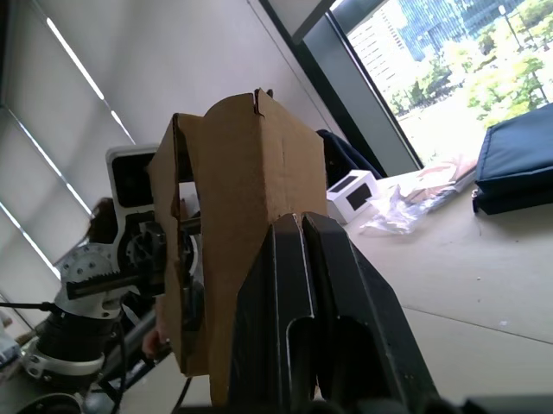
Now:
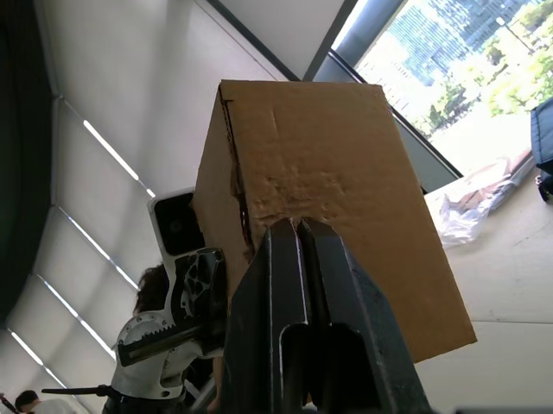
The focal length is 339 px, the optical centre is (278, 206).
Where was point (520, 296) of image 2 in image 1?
[430, 293]
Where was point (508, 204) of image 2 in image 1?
[447, 207]
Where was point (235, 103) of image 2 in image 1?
moved
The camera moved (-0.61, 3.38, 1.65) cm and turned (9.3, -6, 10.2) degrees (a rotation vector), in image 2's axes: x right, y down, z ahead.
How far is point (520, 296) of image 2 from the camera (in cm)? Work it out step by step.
Match in image 1: (430, 293)
Lens distortion: small
Corrected for the turn = (430, 293) rotated by (-9.3, 6, -10.2) degrees = (504, 326)
Shift in y = 326 − 296 = 30 px
Pixels from centre = 326 − 206 = 120 px
Depth = (focal length × move down − pixels from centre × move ahead) / shift = (339 × 3.38 − 120 × 1.65) / 30 = (1145.82 − 198) / 30 = 947.82 / 30 = 31.6 cm
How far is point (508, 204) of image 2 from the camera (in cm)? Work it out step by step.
Match in image 1: (447, 207)
Lens distortion: small
Corrected for the turn = (447, 207) rotated by (-9.3, 6, -10.2) degrees = (497, 228)
Shift in y = 228 − 204 = 24 px
Pixels from centre = 228 − 206 = 22 px
Depth = (focal length × move down − pixels from centre × move ahead) / shift = (339 × 3.38 − 22 × 1.65) / 24 = (1145.82 − 36.3) / 24 = 1109.52 / 24 = 46.2 cm
